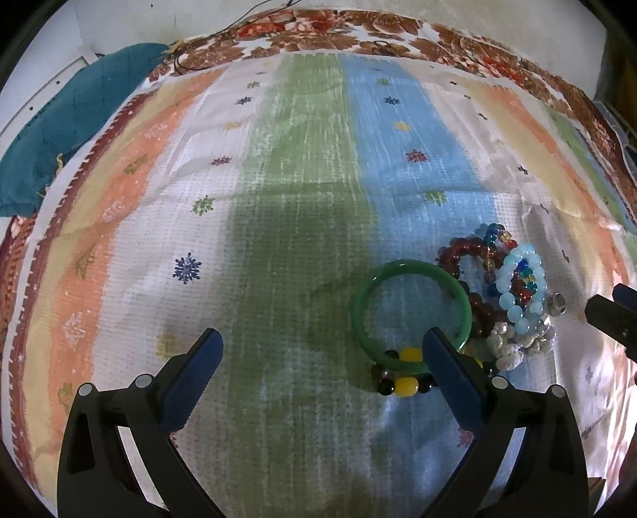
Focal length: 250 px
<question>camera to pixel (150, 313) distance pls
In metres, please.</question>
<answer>0.14 metres</answer>
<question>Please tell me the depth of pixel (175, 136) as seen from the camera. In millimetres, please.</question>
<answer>235 millimetres</answer>
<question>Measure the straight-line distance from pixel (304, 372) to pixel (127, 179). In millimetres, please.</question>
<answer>285 millimetres</answer>
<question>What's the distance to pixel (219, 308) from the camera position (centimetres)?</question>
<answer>14 centimetres</answer>
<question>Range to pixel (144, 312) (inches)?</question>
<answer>5 inches</answer>
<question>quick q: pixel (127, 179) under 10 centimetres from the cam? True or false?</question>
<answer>false</answer>
